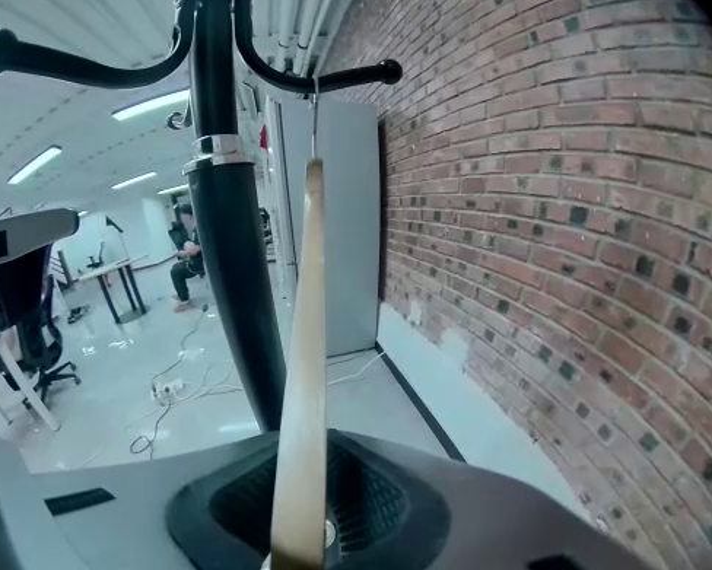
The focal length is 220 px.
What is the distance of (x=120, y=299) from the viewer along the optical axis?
230.2cm

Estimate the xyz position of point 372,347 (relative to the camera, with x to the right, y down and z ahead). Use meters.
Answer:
(0.126, 0.440, 1.525)

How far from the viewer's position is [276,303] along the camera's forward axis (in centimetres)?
229.8

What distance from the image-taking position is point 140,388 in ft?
3.179

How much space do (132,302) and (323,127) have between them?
3.080 meters

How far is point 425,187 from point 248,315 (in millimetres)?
980

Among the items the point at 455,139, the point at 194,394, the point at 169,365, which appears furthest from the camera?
the point at 169,365

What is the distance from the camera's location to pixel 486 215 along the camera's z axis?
0.670 meters

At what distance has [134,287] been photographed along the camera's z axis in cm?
192.6

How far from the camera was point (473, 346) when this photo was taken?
30.19 inches

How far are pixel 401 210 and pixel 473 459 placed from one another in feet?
3.820

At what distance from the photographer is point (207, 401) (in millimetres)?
984

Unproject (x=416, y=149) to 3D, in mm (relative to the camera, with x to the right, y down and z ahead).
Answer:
(281, -606, 934)

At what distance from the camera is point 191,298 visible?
241.4 cm

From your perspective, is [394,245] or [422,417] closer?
[422,417]

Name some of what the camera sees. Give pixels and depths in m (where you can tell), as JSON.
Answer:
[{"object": "curved hooks", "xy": [69, 66]}, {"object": "hanger", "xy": [302, 363]}, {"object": "pole", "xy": [232, 260], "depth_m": 0.140}]

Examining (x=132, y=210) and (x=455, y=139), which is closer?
(x=455, y=139)

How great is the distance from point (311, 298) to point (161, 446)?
1.359 metres
